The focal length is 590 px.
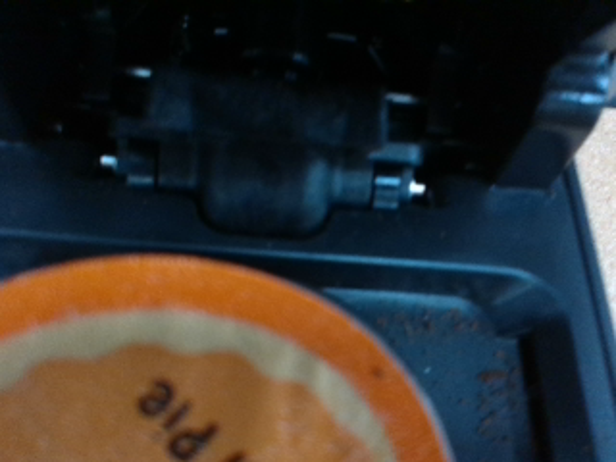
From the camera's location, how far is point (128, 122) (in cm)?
9.4

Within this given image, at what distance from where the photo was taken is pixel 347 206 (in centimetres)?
10.5

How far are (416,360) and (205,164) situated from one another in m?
0.049

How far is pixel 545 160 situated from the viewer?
10.3cm

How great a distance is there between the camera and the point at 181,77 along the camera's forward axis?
0.075m

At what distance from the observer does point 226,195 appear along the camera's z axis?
0.323 feet

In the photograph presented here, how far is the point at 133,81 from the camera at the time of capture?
4.61 inches

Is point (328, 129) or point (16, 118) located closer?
point (328, 129)

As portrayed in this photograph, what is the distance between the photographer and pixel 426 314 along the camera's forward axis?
106mm

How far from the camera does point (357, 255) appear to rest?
0.100 meters

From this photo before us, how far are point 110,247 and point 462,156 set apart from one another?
0.227 feet

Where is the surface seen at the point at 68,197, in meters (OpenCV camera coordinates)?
(-0.041, -0.006, 0.099)

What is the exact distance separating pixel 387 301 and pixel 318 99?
0.044 m

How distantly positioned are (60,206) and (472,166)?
75 mm

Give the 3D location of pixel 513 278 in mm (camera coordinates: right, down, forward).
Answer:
(34, 8, 102)

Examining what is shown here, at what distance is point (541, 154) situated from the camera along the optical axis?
0.334ft

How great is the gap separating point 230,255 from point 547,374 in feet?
0.184

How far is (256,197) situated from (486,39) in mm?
49

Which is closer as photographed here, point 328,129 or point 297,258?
point 328,129

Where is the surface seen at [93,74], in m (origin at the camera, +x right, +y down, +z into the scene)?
(-0.042, -0.029, 0.110)

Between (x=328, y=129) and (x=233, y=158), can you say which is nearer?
(x=328, y=129)
